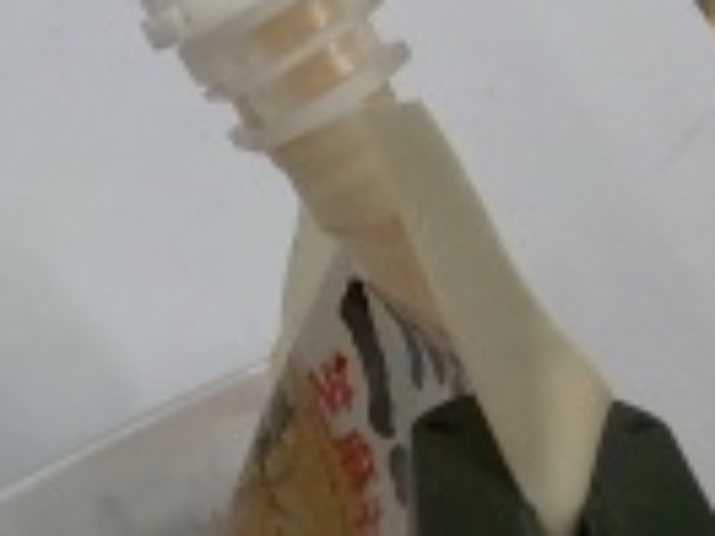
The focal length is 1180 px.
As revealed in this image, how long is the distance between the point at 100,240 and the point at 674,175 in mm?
146

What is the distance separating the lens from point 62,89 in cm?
28.0

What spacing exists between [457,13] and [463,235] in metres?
0.225

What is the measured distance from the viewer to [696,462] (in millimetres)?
277

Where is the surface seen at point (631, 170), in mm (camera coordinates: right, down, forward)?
(71, -25, 304)

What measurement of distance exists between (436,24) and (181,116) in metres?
0.071

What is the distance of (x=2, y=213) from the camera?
0.868 feet

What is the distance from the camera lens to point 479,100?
303mm

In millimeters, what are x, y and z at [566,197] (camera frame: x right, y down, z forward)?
(53, -17, 297)

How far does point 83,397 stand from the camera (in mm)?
251

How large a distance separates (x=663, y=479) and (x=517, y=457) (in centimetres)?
1.1

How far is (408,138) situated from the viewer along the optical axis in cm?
9.8

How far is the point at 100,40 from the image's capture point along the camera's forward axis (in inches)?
11.29

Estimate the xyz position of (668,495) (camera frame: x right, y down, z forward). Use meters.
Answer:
(0.023, 0.017, 0.086)

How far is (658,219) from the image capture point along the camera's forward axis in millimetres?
301

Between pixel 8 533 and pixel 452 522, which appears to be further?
pixel 8 533

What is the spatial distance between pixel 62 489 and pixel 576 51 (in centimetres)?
17.8

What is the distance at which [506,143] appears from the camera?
0.982ft
